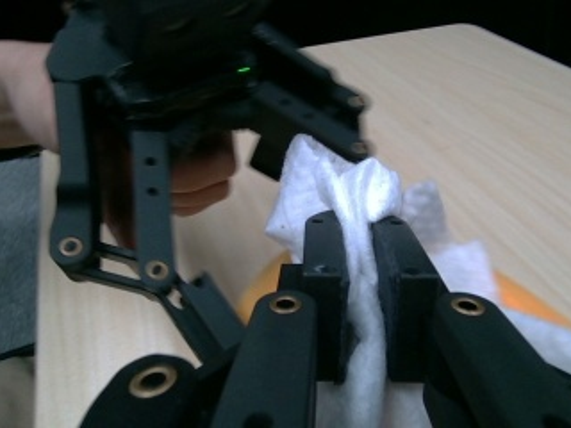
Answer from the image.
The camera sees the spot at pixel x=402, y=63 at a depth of 48.0 cm.
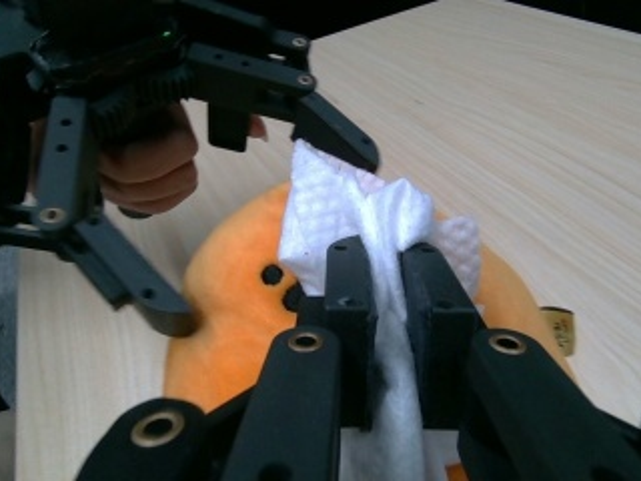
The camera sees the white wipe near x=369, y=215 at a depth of 10.8 cm.
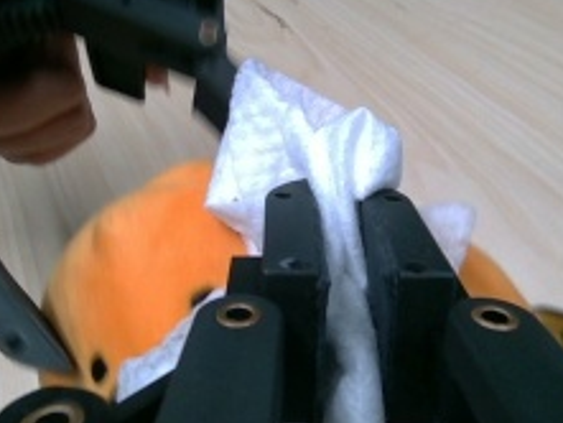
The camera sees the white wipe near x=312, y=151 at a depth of 11.2 cm.
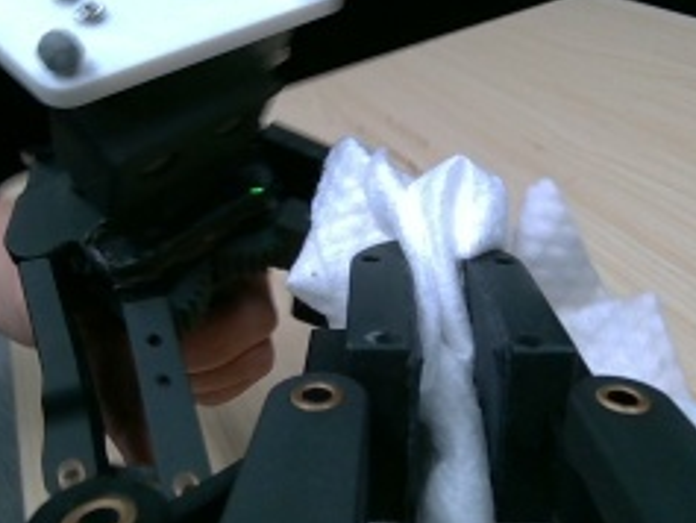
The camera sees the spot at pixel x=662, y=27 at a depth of 55.4 cm.
